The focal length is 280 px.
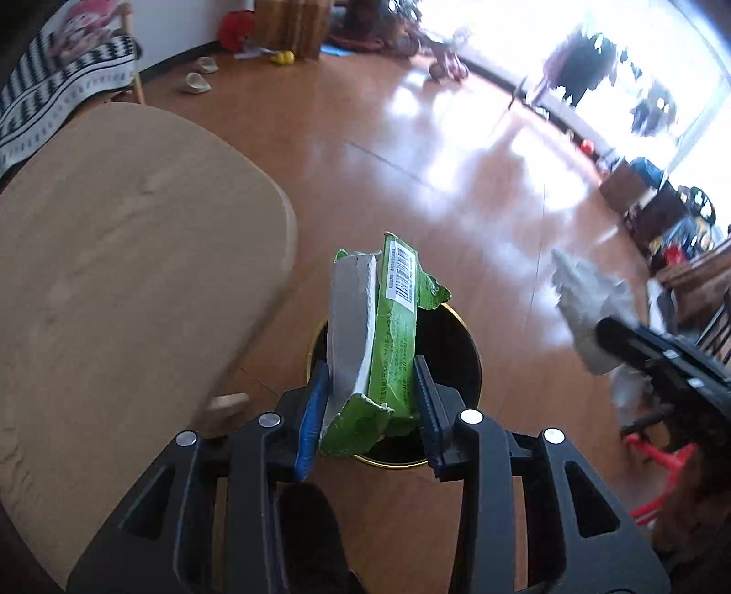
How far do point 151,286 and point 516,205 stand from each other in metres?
1.23

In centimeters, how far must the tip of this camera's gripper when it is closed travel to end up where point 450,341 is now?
31.5

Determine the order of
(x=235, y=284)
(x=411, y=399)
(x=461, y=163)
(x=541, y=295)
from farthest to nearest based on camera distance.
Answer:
(x=461, y=163) > (x=541, y=295) > (x=235, y=284) > (x=411, y=399)

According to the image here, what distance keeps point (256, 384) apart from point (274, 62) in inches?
68.98

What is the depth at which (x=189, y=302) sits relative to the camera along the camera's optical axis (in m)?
0.14

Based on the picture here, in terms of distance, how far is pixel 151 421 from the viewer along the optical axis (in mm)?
102

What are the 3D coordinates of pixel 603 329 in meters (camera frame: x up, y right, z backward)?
(-0.018, 0.127, -0.110)

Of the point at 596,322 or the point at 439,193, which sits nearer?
the point at 596,322

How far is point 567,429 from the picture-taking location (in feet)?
2.11

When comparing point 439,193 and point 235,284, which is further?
point 439,193

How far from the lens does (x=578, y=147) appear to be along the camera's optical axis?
6.497 ft

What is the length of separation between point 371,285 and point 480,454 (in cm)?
8.4

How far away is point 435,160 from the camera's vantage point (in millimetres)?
996

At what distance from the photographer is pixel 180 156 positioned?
17.8 cm

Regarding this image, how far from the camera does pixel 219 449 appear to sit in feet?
0.22

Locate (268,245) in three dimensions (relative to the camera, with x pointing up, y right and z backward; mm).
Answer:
(31, -60, -162)

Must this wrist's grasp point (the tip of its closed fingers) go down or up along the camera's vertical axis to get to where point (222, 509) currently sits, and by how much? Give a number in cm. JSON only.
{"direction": "down", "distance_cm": 38.2}

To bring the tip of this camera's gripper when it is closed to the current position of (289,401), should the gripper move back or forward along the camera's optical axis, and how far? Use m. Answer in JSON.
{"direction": "back", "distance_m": 0.037}

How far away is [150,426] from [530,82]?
117.95 inches

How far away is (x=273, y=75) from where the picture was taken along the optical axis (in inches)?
43.10

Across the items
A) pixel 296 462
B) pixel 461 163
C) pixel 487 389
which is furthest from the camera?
pixel 461 163

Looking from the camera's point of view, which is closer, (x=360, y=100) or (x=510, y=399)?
(x=510, y=399)

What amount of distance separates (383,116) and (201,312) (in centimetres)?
125.3

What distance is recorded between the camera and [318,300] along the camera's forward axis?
0.64 m

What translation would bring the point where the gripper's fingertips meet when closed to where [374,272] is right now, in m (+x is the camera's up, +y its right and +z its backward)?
(0.046, 0.004, -0.001)

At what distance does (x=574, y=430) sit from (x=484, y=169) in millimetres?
1093

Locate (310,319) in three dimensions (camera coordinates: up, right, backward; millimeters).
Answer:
(-51, -124, -613)
